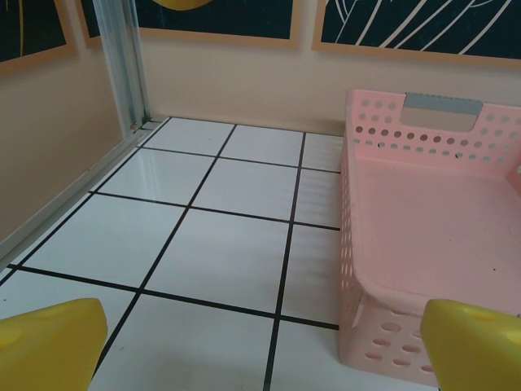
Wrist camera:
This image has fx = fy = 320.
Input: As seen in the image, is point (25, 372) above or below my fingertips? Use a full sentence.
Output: In the image, point (25, 372) is below the fingertips.
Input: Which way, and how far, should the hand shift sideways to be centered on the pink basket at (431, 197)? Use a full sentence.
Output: For the fingers to line up with the pink basket, the hand should shift 7.0 inches right.
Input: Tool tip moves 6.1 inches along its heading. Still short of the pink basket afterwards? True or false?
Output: True.
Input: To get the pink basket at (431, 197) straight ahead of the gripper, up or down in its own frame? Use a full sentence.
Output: In the end effector's frame, the vertical direction toward the pink basket at (431, 197) is down.
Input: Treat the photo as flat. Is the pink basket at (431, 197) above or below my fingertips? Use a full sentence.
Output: In the photo, the pink basket at (431, 197) is above the fingertips.
